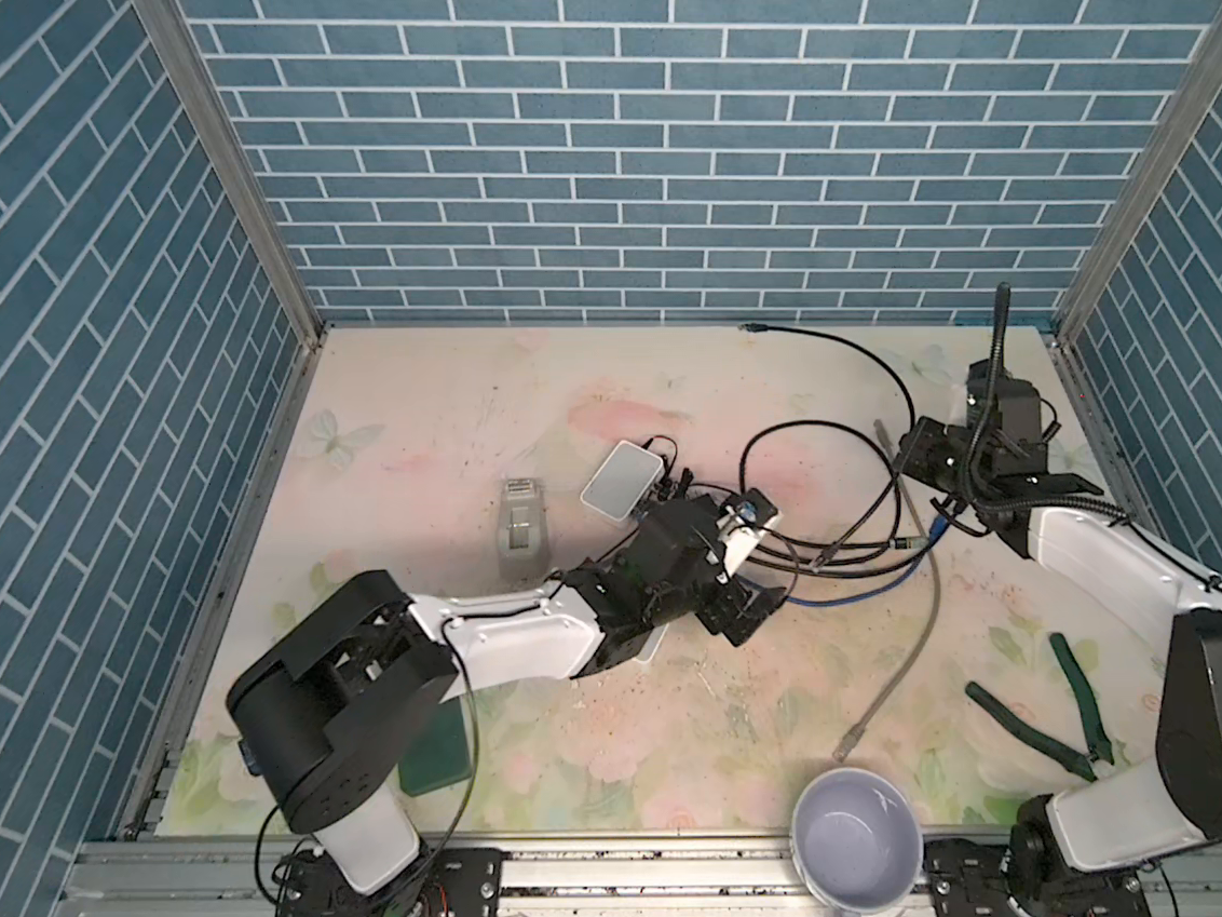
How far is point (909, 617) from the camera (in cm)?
94.1
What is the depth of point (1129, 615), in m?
0.549
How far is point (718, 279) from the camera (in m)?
1.216
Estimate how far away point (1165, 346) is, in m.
1.051
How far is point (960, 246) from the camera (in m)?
1.175
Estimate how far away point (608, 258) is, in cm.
118.2
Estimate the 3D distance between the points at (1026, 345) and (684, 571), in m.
0.827
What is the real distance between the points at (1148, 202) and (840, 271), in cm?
41.5
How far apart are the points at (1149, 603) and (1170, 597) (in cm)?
2.2
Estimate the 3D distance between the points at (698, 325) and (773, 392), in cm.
18.2
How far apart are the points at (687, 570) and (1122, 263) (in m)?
0.864
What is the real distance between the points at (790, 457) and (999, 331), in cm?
43.3
